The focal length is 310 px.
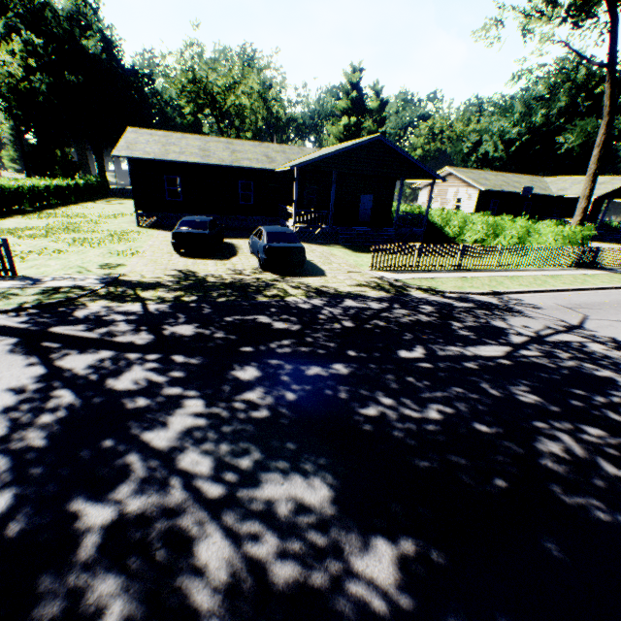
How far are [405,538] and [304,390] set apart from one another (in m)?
2.73

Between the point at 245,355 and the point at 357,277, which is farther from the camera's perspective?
the point at 357,277

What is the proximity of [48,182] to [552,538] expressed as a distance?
4236 cm

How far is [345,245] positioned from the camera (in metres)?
20.9

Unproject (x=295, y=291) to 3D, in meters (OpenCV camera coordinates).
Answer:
(-0.52, -0.65, 10.67)

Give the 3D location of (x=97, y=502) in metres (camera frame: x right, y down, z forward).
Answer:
(-2.37, 2.13, 3.46)

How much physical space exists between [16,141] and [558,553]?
114 meters

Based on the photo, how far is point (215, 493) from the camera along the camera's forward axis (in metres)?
3.65

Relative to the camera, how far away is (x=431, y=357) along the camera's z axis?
23.1ft

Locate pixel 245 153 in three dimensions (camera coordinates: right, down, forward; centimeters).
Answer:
(-496, -1188, 2353)

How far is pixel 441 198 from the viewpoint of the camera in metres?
38.6

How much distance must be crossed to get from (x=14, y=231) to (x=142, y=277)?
12249mm

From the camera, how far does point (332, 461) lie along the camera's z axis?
418 centimetres

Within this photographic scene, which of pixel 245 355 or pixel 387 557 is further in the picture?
pixel 245 355

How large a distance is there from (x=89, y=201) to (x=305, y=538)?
47984 millimetres

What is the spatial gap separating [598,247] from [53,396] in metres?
25.4

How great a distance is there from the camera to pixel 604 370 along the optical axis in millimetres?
7051

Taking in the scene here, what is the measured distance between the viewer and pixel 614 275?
55.3 feet

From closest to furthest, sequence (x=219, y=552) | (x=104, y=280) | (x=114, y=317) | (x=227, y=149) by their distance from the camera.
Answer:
(x=219, y=552) < (x=114, y=317) < (x=104, y=280) < (x=227, y=149)

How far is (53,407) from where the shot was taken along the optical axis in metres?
4.77

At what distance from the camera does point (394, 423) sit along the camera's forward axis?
4.95 metres

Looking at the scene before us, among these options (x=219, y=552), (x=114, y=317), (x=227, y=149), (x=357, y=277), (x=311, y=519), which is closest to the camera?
(x=219, y=552)

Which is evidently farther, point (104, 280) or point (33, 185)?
point (33, 185)
